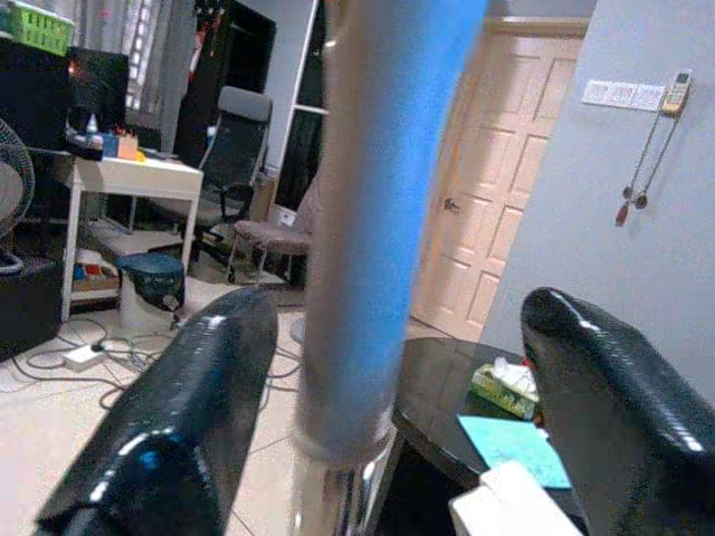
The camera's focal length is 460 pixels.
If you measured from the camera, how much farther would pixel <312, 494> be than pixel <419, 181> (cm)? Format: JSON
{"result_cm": 2.9}

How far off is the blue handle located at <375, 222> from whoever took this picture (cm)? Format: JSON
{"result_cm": 8.6}

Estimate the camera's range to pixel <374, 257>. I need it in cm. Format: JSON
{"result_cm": 8.9}

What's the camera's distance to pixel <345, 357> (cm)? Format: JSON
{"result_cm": 9.8}

